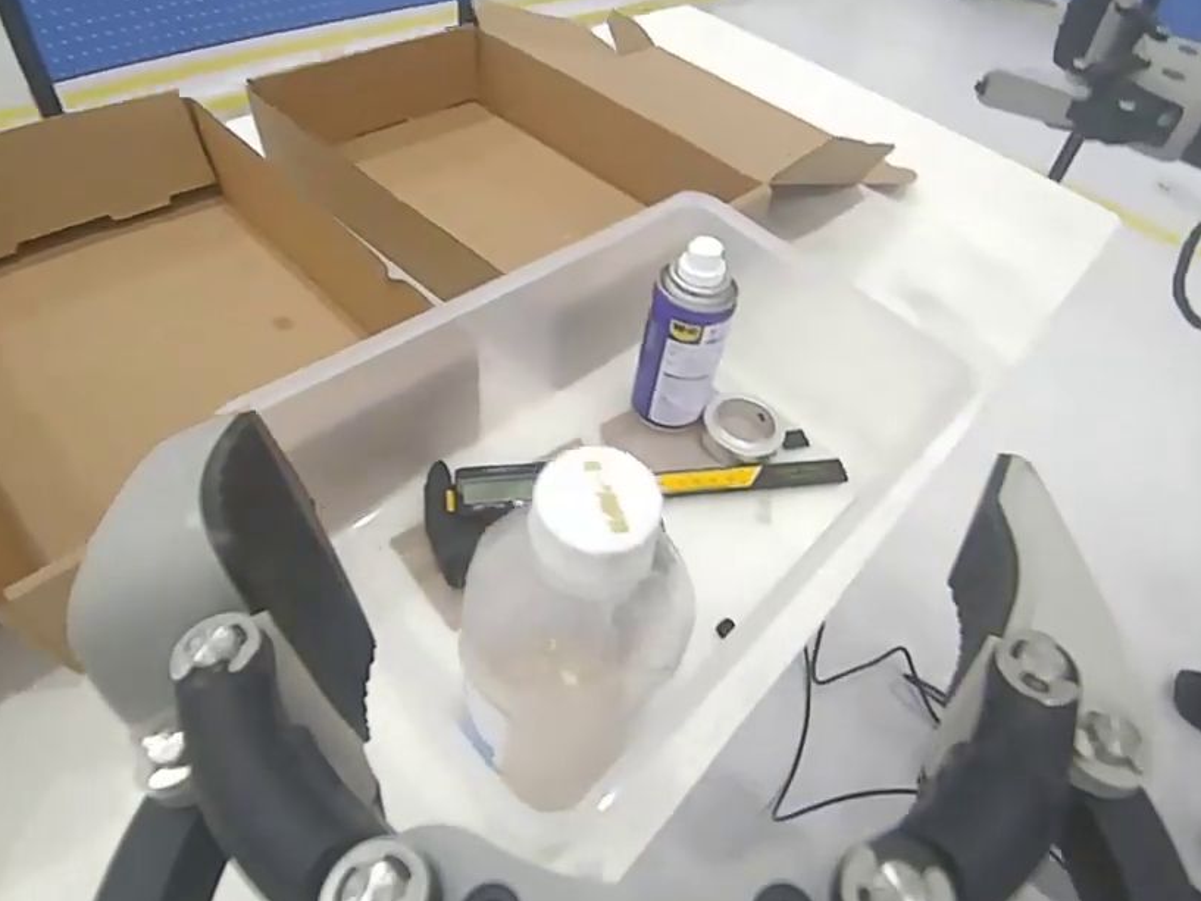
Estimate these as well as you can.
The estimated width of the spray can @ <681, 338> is 4 cm.
